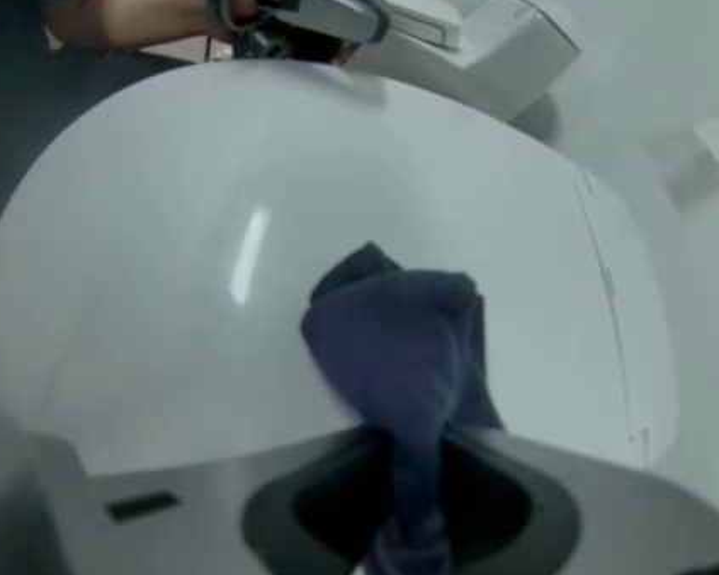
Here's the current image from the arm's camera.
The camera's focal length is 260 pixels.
Q: The spot at (351,419) or the spot at (335,116), which one's closer?
A: spot at (351,419)
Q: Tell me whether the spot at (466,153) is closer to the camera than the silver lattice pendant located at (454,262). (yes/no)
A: No silver lattice pendant in this image.
Q: How far is the cloth from where the picture was taken (meters)? No need to be exact. Just the number.
A: 0.10
Q: What's the z-distance of the spot at (418,483) from the camera (meters)? No need to be exact. Just the number.
A: 0.09
